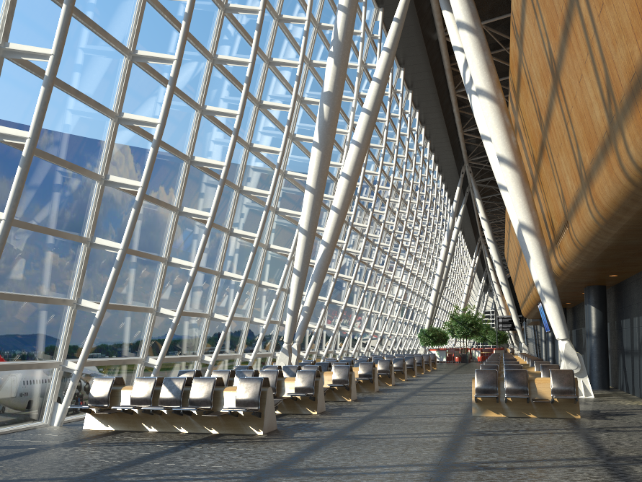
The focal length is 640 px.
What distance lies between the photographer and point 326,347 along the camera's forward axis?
91.3 feet

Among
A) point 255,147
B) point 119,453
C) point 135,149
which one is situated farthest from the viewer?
point 255,147

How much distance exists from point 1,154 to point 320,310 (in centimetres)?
1778

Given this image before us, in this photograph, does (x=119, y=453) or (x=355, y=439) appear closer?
(x=119, y=453)

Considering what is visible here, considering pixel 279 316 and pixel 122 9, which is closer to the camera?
pixel 122 9

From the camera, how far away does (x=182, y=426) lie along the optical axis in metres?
9.93

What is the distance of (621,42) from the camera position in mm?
6341

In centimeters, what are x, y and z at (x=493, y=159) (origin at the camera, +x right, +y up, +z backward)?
(503, 233, -1896)

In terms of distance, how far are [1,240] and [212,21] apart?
7.58 metres

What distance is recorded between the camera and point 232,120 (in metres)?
15.7

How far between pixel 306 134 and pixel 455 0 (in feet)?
20.9

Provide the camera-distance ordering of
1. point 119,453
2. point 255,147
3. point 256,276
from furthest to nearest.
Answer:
point 256,276
point 255,147
point 119,453

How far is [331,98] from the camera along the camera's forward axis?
16.9m

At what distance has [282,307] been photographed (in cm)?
2140

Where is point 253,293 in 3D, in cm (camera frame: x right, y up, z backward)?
(-202, -156, -1883)

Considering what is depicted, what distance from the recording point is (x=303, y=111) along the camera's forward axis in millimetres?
20003

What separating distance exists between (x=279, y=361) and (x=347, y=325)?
13.2 metres

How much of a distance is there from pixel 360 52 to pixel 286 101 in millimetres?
4683

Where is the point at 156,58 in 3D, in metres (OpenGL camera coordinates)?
(-2.84, 3.12, -11.36)

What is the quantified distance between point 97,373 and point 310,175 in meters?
7.78

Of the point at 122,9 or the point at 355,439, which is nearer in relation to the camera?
the point at 355,439

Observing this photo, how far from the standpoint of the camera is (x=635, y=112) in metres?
6.45

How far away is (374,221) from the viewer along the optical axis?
3182 centimetres
